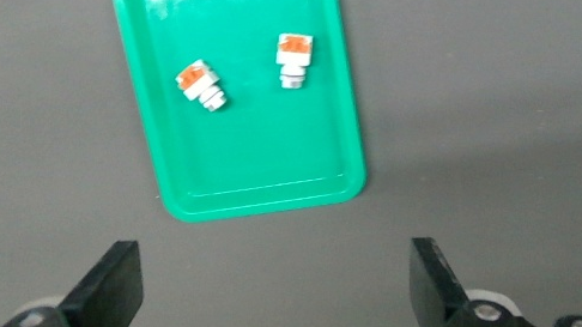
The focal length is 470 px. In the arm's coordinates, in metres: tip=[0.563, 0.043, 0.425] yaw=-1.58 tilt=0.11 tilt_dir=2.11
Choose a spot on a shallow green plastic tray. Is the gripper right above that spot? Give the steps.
Shallow green plastic tray: pixel (280, 149)
Where the gripper would land: (331, 94)
Offset right in the image ~ -0.067 m
Offset up in the image ~ -0.072 m
Image right, in the arm's axes = (cos(yaw), sin(yaw)) = (cos(-1.58), sin(-1.58)) = (-0.009, -1.000)
Image up, in the arm's axes = (-sin(yaw), cos(yaw)) = (1.000, -0.009)
Move = offset right * image right + offset up * image up = -0.067 * (-0.009, -1.000) + (-0.072) * (1.000, -0.009) = (-0.071, 0.068) m
New position = tip + move = (0.563, 0.043) + (-0.071, 0.068) = (0.492, 0.111) m
Distance to move = sqrt((-0.071)**2 + 0.068**2) = 0.098 m
Lined up (within 0.02 m)? 0.098 >= 0.02, so no
